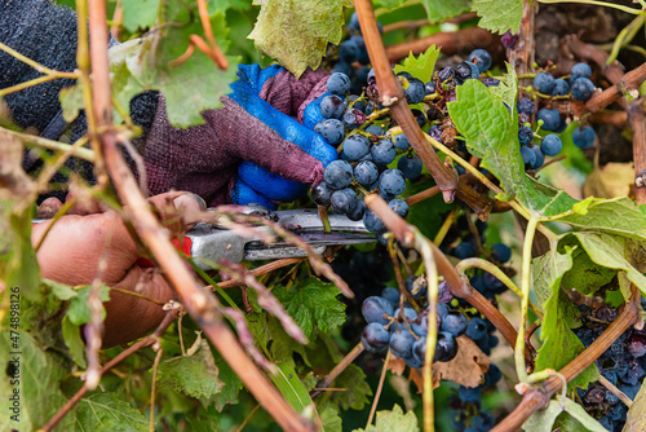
From where the picture was taken, pixel (275, 126) is about 46 centimetres away.
From the lens, the maroon knit glove located at (231, 142) is about 45 centimetres away.
From the camera's viewpoint, the farther of the green grape leaf located at (558, 317) and the cluster of dark grapes located at (553, 115) is the cluster of dark grapes.
The pruning shears sits 44 centimetres from the camera.
The camera is separated from pixel (140, 104) by 44 centimetres.
Looking at pixel (150, 133) and pixel (357, 57), the camera sits closer to pixel (150, 133).
